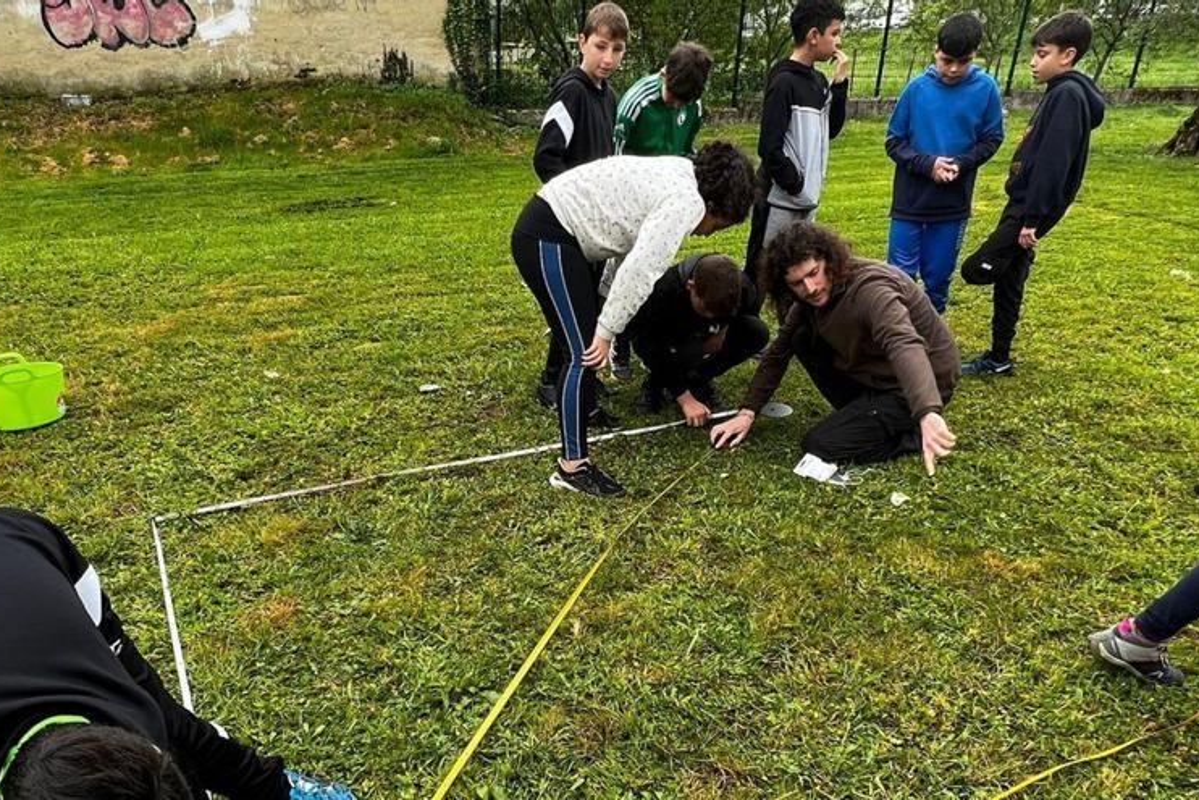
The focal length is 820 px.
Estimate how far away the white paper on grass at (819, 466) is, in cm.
312.5
